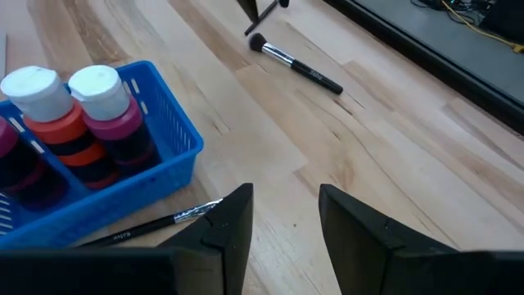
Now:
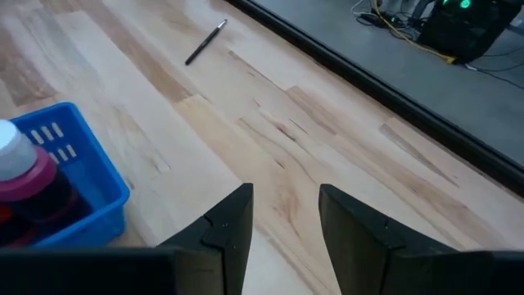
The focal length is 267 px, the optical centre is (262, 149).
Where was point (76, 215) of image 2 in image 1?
[152, 162]
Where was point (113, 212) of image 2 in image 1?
[185, 161]
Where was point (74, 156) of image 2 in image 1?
[146, 112]
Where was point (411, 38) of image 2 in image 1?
[473, 22]
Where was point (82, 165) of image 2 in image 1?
[152, 121]
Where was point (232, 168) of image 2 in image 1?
[288, 135]
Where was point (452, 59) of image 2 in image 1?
[520, 47]
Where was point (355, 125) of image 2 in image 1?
[415, 103]
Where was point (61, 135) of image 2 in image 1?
[138, 91]
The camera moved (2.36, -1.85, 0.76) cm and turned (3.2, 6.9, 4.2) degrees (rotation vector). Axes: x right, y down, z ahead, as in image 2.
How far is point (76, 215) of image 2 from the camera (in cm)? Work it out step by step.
In image 1: (152, 162)
Lens distortion: small
Corrected for the turn = (152, 162) rotated by (-3.2, -6.9, -4.2) degrees = (113, 188)
Parallax in x = 113 - 76 = 37 px
Pixels from centre = 113 - 262 = -149 px
Depth = (focal length * move right - pixels from centre * move ahead) / parallax = (267 * 2.36 - (-149) * 0.76) / 37 = (630.12 - (-113.24)) / 37 = 743.36 / 37 = 20.1 cm
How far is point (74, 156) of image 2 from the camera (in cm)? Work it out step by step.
In image 1: (146, 112)
Lens distortion: small
Corrected for the turn = (146, 112) rotated by (-3.2, -6.9, -4.2) degrees = (104, 136)
Parallax in x = 104 - 74 = 30 px
Pixels from centre = 104 - 262 = -158 px
Depth = (focal length * move right - pixels from centre * move ahead) / parallax = (267 * 2.36 - (-158) * 0.76) / 30 = (630.12 - (-120.08)) / 30 = 750.2 / 30 = 25.0 cm
